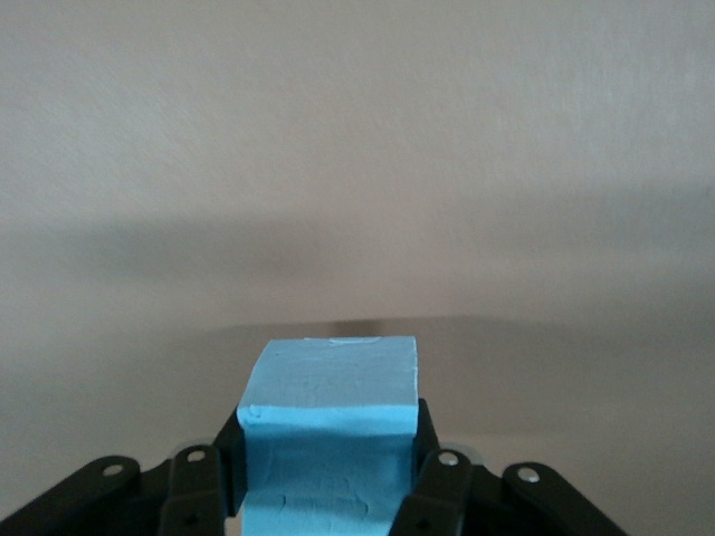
The blue block near x=329, y=430 closer than the spot at x=455, y=367? Yes or no? Answer: Yes.
Determine whether the spot at x=154, y=184 is positioned at a distance of less than 43 cm from the camera. Yes or no? Answer: Yes.
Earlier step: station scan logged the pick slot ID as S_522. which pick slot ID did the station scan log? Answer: Slot S_522
Tell me how far it is between the spot at x=689, y=419 and the blue block near x=329, y=430. Answer: ~19.9 cm
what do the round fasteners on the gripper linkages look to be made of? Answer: They look like shiny metal.
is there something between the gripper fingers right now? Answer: Yes, a block is held between the fingers.
Can you tell how far the spot at x=30, y=131 is from the camera? Answer: 20.5 cm, roughly.
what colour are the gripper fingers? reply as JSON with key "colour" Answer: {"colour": "black"}
